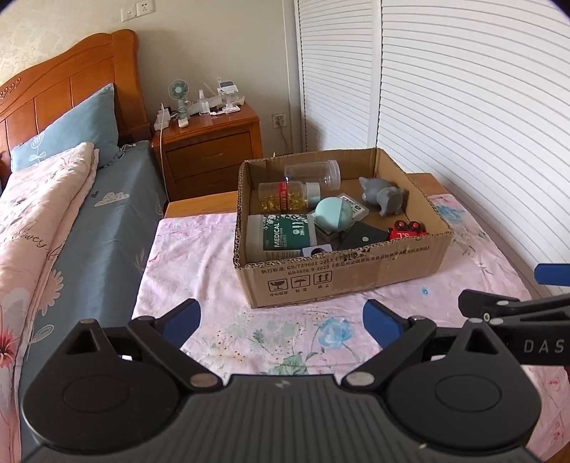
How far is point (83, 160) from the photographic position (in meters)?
0.749

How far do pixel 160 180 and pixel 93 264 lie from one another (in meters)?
0.646

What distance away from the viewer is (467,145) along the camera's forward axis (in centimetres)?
45.1

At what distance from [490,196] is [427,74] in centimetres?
32.3

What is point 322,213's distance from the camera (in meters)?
0.345

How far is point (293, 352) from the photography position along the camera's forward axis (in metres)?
0.263

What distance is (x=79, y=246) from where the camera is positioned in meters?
0.552

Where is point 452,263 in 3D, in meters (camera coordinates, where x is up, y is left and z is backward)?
(-0.033, -0.243, -0.322)

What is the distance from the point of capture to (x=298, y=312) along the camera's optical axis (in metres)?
0.299

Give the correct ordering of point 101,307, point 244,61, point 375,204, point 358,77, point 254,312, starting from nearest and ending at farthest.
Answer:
point 254,312 → point 375,204 → point 101,307 → point 358,77 → point 244,61

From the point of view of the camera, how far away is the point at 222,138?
1.042m

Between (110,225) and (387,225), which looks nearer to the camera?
(387,225)

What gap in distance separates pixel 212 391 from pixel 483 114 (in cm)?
60.6

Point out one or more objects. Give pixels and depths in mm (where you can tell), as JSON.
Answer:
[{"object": "wooden nightstand", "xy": [210, 142], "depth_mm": 1038}, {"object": "bed", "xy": [53, 214]}, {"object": "red toy", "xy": [408, 230], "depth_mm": 319}, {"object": "clear jar", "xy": [314, 173]}, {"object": "green medical box", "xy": [281, 237], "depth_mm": 309}, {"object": "cardboard box", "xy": [342, 278], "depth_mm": 282}]

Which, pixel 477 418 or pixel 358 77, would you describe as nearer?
pixel 477 418

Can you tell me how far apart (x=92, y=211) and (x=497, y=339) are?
90.9 cm

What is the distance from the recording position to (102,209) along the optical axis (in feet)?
2.198

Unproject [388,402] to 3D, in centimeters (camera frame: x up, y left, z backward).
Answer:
(-3.8, -2.5, -5.0)
